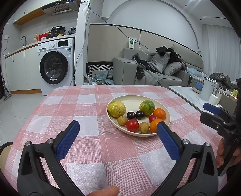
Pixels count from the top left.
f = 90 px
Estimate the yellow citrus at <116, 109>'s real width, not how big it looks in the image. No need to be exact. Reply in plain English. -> About 0.05 metres, judging by the image.
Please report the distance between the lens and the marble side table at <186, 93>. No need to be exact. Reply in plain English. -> Somewhere near 0.76 metres.
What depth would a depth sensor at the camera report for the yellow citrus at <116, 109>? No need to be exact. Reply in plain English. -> Estimated at 0.24 metres.
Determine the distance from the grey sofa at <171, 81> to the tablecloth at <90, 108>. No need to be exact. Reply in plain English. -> roughly 1.40 metres
